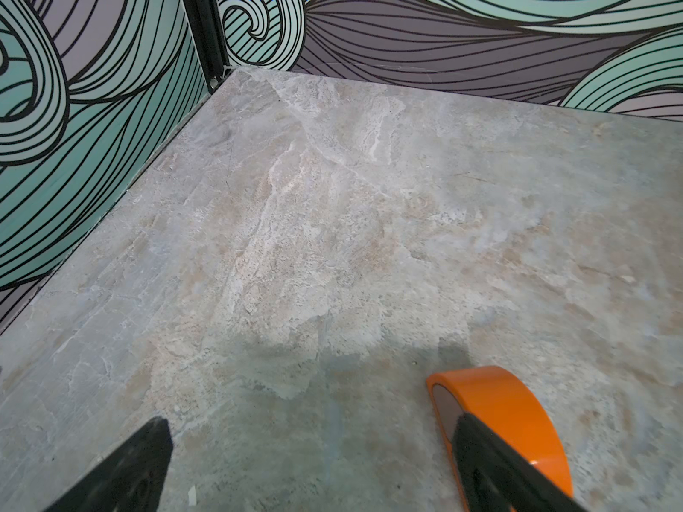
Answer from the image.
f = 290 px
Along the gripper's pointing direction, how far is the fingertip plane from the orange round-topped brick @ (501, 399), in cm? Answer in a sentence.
Depth-wise, along the approach, the orange round-topped brick @ (501, 399) lies in front of the fingers by 2.5 cm.

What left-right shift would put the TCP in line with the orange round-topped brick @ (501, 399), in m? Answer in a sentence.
The lateral offset of the orange round-topped brick @ (501, 399) from the gripper fingertips is 0.084 m to the right.

